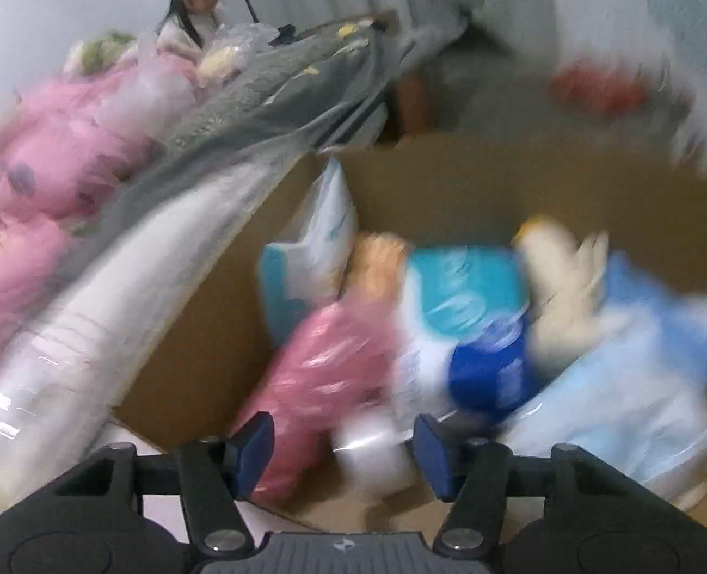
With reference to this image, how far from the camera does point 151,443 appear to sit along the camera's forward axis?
150mm

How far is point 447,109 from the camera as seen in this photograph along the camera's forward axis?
5.583 ft

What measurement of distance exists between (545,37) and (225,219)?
2409 millimetres

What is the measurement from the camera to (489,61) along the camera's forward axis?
7.110 ft

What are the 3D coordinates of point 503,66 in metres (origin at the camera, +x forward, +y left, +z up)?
(2.053, -0.885, 1.332)

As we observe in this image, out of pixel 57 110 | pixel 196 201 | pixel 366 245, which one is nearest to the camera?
pixel 366 245

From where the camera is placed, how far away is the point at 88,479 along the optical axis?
63mm

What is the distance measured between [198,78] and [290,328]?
665mm

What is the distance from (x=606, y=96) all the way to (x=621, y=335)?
173.1cm

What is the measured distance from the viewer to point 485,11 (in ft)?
6.818

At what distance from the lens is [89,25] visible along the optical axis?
1.716m

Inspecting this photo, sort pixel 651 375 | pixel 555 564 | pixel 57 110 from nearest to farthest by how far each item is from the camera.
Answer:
pixel 555 564 → pixel 651 375 → pixel 57 110

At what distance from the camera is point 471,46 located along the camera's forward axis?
240.6cm

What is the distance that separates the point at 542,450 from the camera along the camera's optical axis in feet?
0.478

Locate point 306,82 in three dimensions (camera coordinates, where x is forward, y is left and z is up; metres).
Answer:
(0.578, 0.072, 0.323)

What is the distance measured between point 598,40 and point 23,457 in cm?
249.8

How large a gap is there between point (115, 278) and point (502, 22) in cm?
267.1

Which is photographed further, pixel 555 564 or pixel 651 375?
pixel 651 375

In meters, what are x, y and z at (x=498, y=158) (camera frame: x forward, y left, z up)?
(0.221, -0.085, 0.077)

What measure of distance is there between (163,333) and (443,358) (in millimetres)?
131

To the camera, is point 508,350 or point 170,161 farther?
point 170,161

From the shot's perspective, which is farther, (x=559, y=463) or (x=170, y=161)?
(x=170, y=161)

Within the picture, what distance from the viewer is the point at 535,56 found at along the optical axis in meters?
2.038
